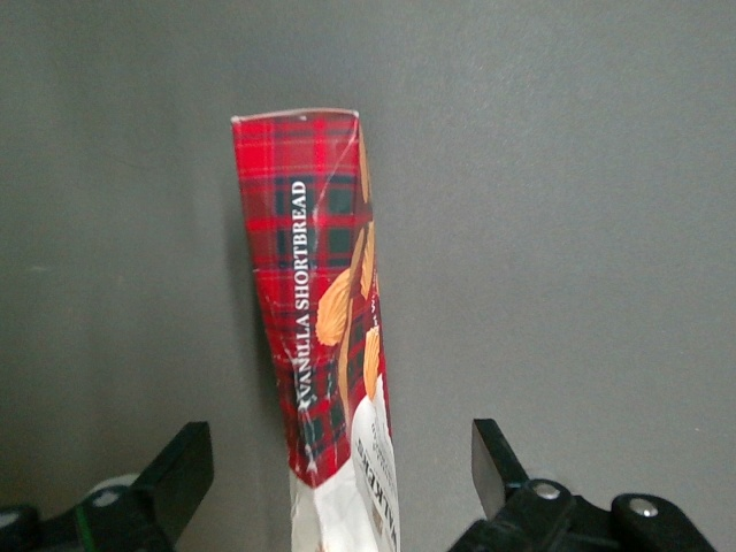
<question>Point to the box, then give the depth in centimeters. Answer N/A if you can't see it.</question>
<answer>(327, 345), 15 cm</answer>
